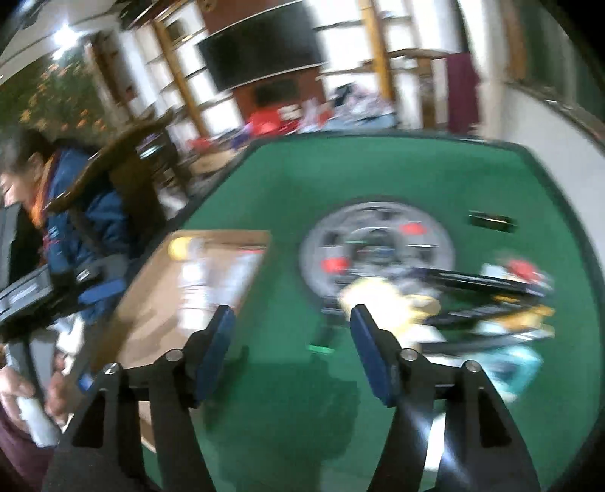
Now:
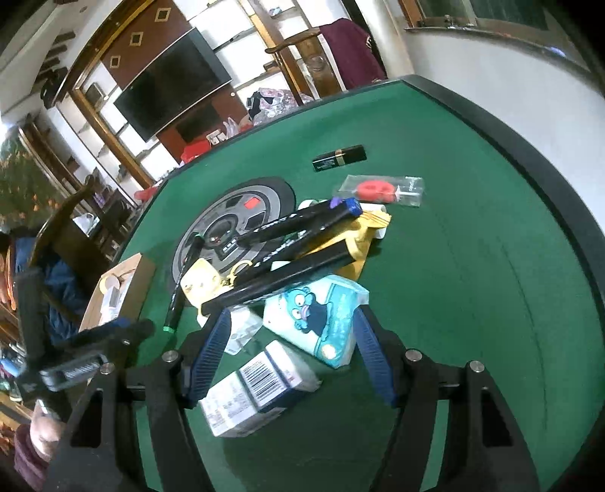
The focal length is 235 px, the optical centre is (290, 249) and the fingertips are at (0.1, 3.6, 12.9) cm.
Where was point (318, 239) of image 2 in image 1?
[514, 313]
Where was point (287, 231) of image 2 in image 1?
[477, 286]
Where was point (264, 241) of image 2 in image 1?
[449, 286]
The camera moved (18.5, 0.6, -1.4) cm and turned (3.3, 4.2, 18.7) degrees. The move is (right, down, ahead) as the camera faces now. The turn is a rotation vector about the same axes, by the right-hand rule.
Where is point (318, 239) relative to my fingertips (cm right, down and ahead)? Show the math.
In image 1: (514, 313)
Lens distortion: too large to triangulate
Depth ~ 16.9 cm
Right of the camera = (x - centre x) * depth / focal length = (318 - 290) * 16.9 / 235 = 2.0 cm
Down from the camera = (y - centre y) * depth / focal length = (239 - 249) * 16.9 / 235 = -0.7 cm
Offset = (right, down, depth) - fingertips = (2.0, -0.7, 16.9) - (0.1, 3.6, 12.9) = (1.9, -4.3, 4.0) cm
Between the fingers? no
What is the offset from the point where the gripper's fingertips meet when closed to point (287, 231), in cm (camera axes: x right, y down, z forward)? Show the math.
In image 1: (477, 286)
Lens distortion: too large to triangulate
Depth ~ 21.3 cm
Right of the camera = (x - centre x) * depth / focal length = (287 - 290) * 21.3 / 235 = -0.3 cm
Down from the camera = (y - centre y) * depth / focal length = (231 - 249) * 21.3 / 235 = -1.6 cm
Offset = (right, down, depth) - fingertips = (-0.3, -1.6, 21.3) - (0.1, 3.6, 12.9) = (-0.4, -5.2, 8.4) cm
Between the fingers? no
